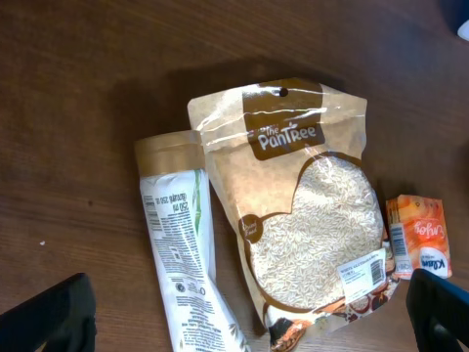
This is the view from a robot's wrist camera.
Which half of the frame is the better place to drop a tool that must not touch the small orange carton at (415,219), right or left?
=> Left.
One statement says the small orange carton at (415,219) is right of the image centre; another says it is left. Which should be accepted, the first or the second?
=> The first.
